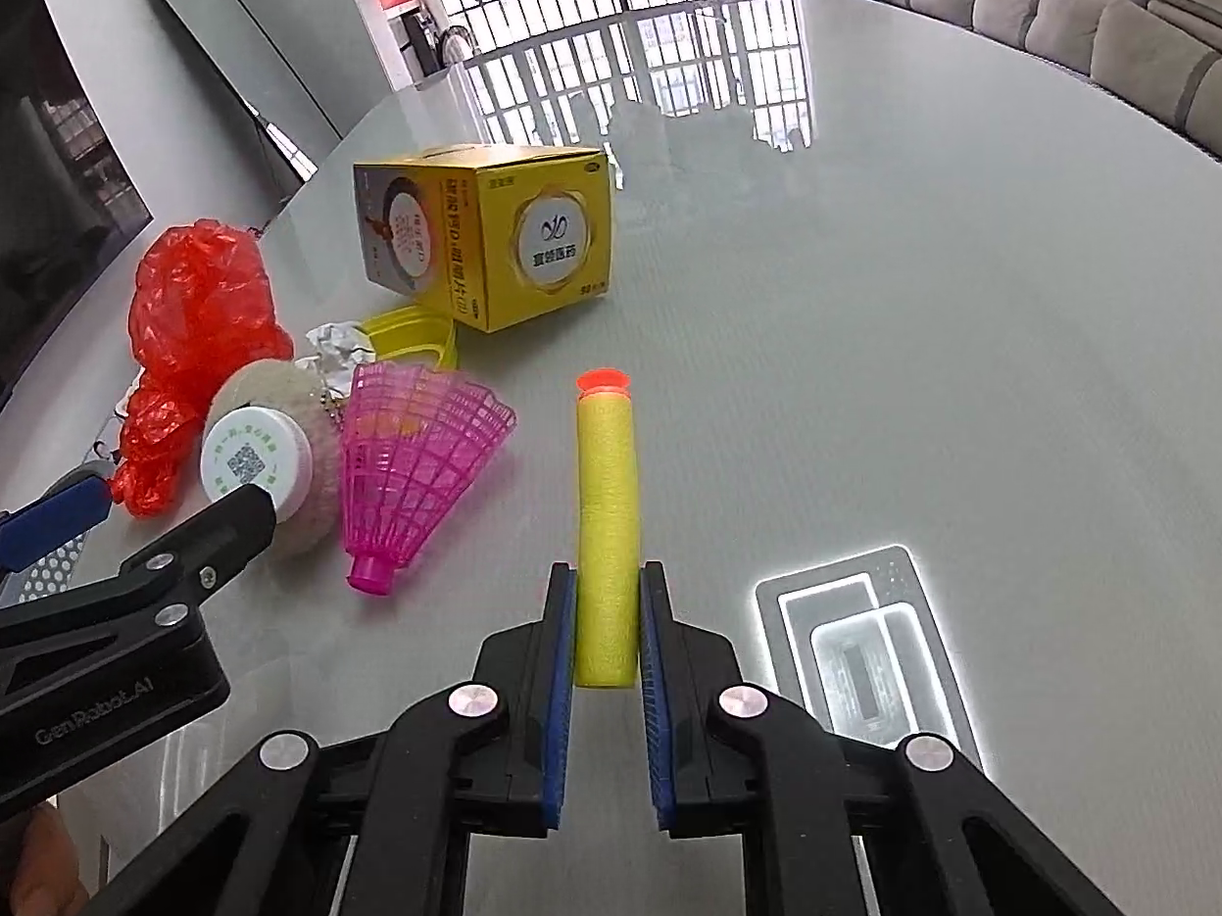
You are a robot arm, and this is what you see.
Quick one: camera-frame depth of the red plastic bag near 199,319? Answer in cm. 23.2 cm
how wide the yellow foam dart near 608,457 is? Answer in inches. 0.5 in
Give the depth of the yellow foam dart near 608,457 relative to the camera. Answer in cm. 12.9 cm
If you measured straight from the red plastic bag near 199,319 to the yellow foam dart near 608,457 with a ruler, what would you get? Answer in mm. 226 mm
